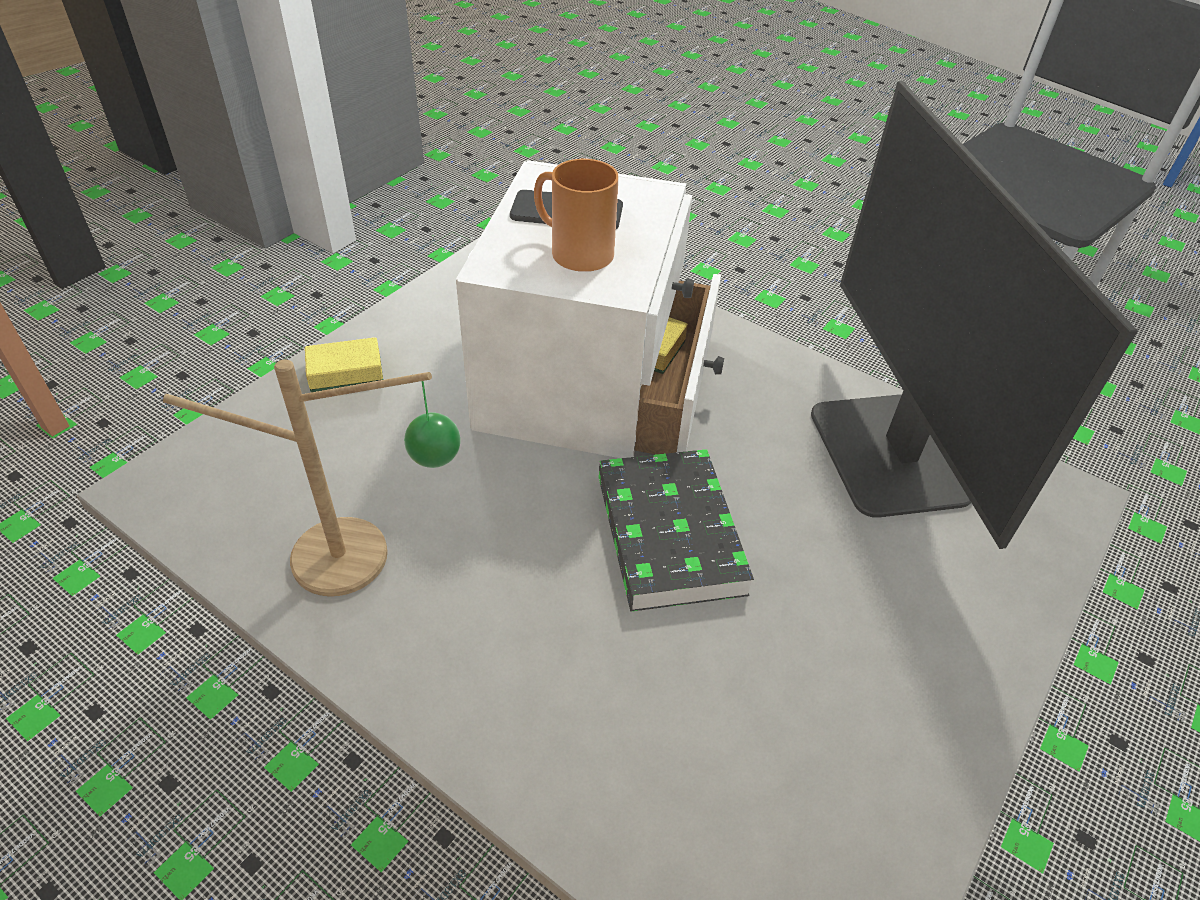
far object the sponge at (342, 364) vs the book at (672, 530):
the sponge
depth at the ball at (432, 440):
873 millimeters
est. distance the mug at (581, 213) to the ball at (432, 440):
345 millimeters
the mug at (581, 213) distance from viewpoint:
1034 millimeters
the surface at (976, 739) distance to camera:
956 millimeters
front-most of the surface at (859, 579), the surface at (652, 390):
the surface at (859, 579)
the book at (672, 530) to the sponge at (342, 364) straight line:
554 millimeters
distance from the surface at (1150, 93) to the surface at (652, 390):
1663 millimeters
